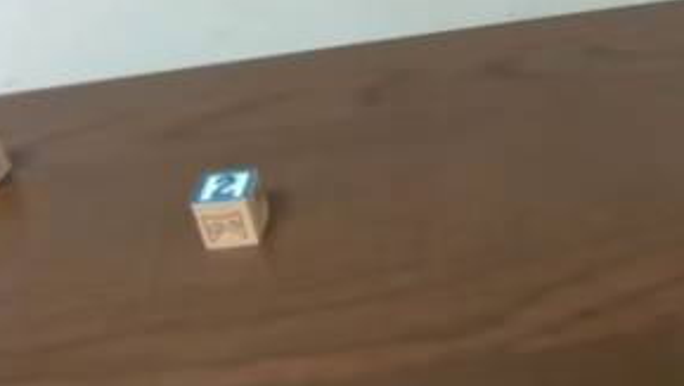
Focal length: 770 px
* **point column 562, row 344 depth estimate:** 0.321 m
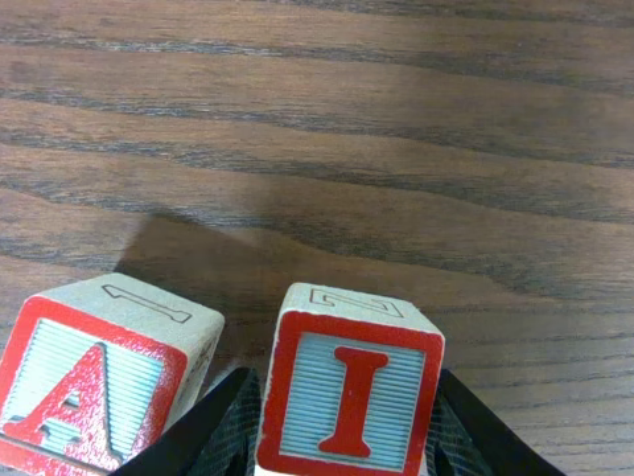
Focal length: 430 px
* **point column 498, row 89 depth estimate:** 0.102 m
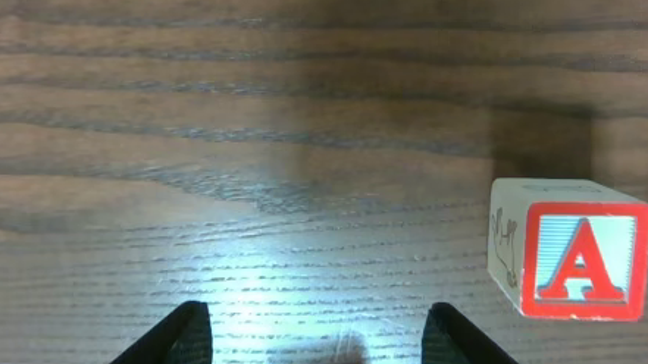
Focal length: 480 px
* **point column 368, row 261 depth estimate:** 0.152 m
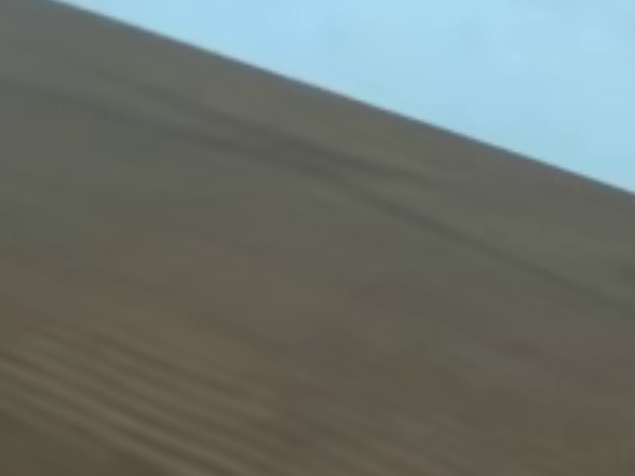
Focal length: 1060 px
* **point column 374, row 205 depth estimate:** 0.553 m
